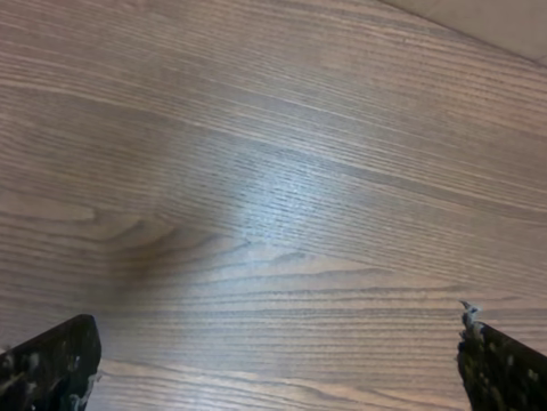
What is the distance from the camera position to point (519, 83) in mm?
400

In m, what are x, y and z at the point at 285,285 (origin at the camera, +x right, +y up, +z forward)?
(0.012, -0.076, 0.351)

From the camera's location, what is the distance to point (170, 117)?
32.6cm

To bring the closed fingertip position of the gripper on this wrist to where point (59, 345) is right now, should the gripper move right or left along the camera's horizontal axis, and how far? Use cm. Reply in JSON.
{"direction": "left", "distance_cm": 4.8}

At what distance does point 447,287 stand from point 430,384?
0.105 m

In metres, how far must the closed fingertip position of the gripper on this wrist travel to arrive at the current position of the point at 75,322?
0.050

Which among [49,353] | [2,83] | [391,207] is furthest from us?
[391,207]

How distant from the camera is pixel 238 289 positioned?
0.342 meters

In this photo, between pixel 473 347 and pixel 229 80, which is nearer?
pixel 473 347

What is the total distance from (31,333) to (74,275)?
0.188 feet

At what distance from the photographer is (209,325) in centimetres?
33.7

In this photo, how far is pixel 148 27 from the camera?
320 millimetres

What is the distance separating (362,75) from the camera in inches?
14.26

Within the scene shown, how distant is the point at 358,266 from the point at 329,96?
16.9 cm

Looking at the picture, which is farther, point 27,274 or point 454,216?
point 454,216

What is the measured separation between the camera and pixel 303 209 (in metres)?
0.353

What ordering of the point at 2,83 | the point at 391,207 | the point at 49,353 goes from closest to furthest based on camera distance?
the point at 49,353
the point at 2,83
the point at 391,207

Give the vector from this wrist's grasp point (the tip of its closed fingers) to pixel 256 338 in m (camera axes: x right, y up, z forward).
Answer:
(-0.017, -0.091, 0.252)

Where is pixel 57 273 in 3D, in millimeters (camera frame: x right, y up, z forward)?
(-179, -56, 310)

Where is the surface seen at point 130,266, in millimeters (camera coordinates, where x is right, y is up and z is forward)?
(-123, -53, 322)

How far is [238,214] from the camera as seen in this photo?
0.341 metres

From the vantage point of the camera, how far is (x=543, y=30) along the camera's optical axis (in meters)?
0.344

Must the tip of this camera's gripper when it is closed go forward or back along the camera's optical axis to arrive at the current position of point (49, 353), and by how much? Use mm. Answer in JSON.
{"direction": "back", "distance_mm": 18}

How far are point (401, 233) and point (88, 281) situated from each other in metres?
0.296

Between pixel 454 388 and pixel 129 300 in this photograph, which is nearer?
pixel 129 300

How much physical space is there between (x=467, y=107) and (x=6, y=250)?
45.4 cm

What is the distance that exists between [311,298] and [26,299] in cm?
24.4
